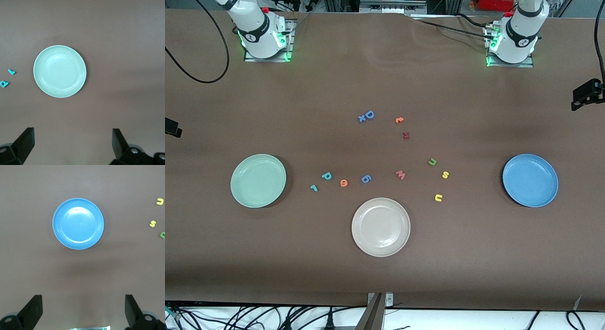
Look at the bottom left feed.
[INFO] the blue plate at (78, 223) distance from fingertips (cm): 42.3
